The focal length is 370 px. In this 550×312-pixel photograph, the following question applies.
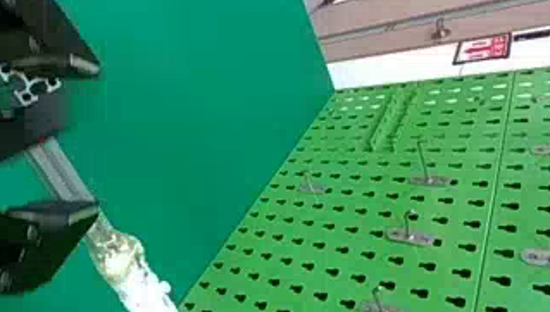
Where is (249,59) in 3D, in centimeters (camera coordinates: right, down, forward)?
(-6.5, -23.8, 90.8)

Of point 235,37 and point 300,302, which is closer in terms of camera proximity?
point 300,302

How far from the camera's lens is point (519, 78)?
924mm

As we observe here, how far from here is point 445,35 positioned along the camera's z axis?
5.174 feet

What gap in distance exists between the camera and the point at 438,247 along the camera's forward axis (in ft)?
2.088

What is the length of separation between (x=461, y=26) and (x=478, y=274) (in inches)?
49.52

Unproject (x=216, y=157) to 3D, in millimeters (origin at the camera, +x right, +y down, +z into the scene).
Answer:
(-132, 4, 825)

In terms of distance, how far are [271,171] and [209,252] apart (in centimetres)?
27.3

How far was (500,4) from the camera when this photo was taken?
58.56 inches

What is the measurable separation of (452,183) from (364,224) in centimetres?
19.2

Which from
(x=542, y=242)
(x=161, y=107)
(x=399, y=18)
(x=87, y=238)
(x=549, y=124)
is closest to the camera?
(x=87, y=238)

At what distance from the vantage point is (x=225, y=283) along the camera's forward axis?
0.748m

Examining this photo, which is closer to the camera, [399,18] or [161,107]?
[161,107]

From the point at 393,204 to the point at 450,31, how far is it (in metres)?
1.126

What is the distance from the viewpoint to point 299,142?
3.533 ft

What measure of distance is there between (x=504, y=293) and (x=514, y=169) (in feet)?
0.867

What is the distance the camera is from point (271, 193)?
931 millimetres

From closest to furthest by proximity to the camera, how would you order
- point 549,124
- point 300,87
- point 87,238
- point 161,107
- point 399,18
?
point 87,238 < point 161,107 < point 549,124 < point 300,87 < point 399,18

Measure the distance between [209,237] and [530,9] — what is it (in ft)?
4.654

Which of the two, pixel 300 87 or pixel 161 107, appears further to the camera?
pixel 300 87

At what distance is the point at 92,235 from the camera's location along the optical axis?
307mm

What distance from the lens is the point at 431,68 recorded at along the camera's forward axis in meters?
1.359

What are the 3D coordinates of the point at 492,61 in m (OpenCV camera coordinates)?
(0.704, -0.310, 1.233)
